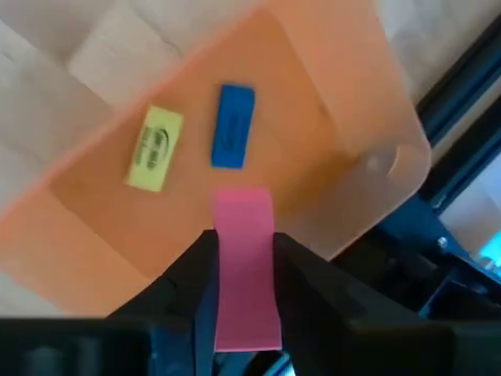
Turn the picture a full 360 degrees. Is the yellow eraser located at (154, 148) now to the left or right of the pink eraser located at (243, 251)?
Left.

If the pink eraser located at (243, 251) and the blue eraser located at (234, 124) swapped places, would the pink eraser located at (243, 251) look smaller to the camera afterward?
Yes.

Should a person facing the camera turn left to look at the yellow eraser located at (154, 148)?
No.

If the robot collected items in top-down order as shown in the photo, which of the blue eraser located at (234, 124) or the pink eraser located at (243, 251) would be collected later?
The pink eraser.

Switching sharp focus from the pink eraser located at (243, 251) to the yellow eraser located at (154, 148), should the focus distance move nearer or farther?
Farther.

